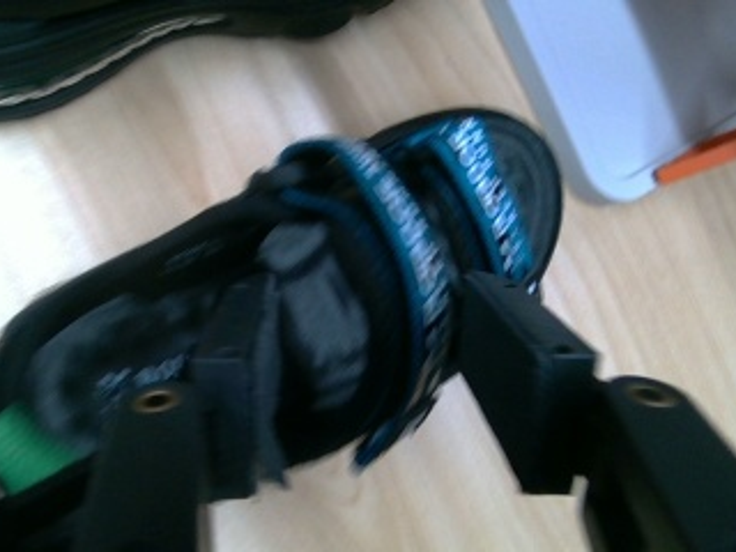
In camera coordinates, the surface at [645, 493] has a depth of 5.7 centimetres.
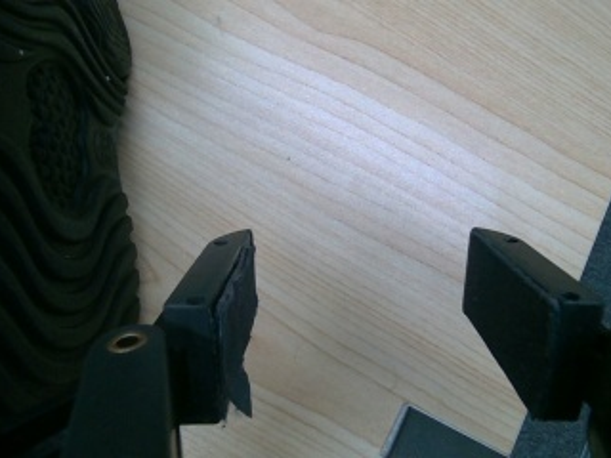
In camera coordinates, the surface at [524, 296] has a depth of 7.5 centimetres.
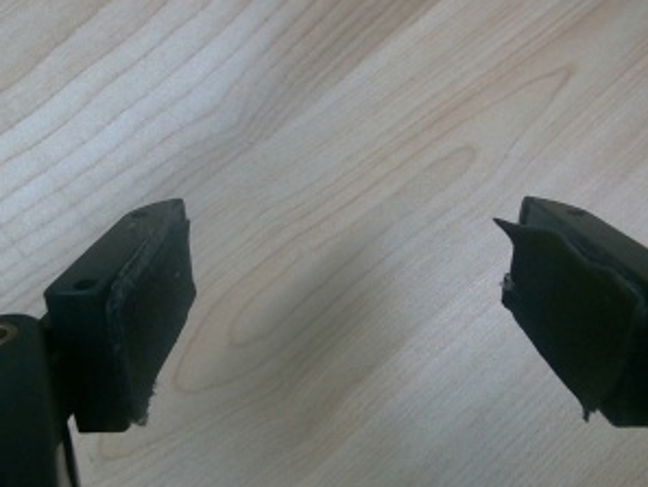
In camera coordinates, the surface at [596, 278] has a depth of 7.7 centimetres.
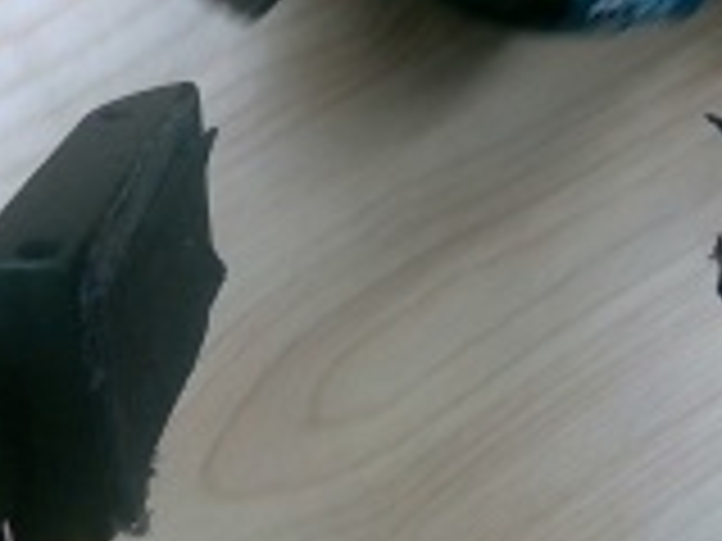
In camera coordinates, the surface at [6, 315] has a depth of 7.7 centimetres.
